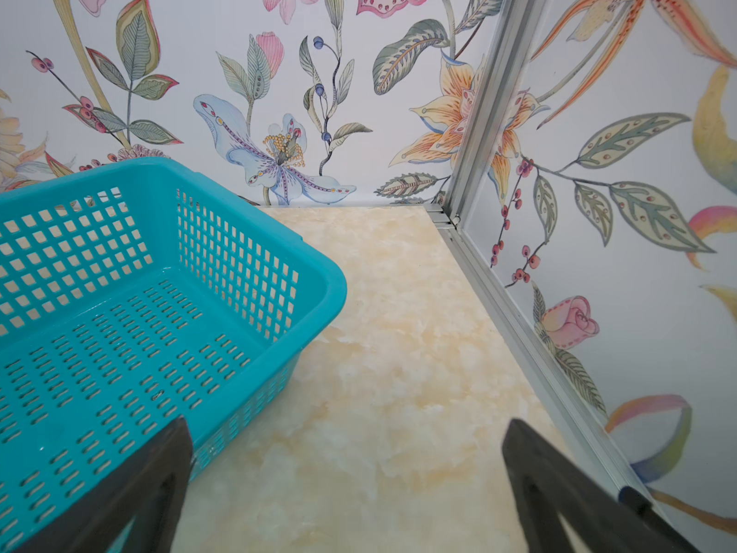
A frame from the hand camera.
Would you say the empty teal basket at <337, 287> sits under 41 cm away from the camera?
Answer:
Yes.
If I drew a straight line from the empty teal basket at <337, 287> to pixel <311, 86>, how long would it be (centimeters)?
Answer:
Around 31.2 cm.
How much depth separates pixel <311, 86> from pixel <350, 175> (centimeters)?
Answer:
Around 9.1 cm.
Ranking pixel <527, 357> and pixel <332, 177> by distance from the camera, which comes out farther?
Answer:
Pixel <332, 177>.
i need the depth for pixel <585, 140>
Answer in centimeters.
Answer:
Around 33.7 cm.
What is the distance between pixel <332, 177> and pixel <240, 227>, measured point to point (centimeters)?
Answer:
Around 26.2 cm.
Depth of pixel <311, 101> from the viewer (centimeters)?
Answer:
Around 40.0 cm.
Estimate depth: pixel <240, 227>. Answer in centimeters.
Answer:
Around 24.2 cm.
